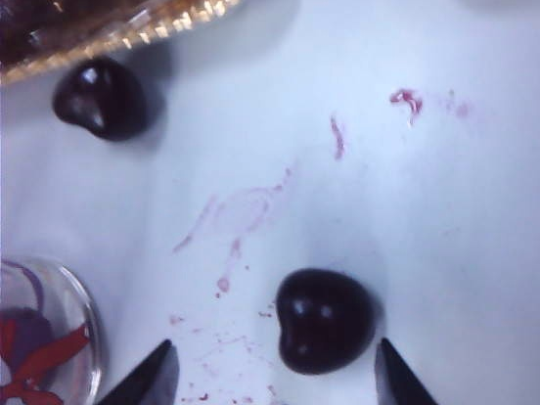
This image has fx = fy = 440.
tcp to the cherry along the approach axis, how far 1.7 cm
Give the horizontal offset in the image from the fingertips to the cherry. Right 1.0 cm
